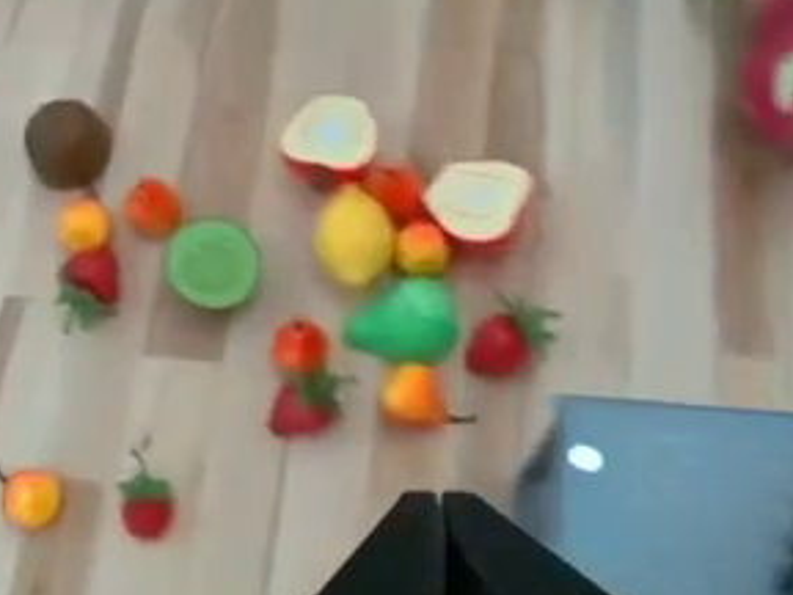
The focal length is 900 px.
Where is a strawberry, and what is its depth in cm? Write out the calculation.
Location: (510, 334)
Endpoints: (479, 375), (537, 305)
Size in the image = sqrt((537 - 479)^2 + (375 - 305)^2) = 91 px
Actual size: about 4.7 cm
Distance from the camera = focal length * actual size / size in the image = 900 * 4.7 / 91 = 46.5 cm
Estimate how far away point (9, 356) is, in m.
0.50
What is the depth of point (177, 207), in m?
0.51
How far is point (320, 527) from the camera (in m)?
0.46
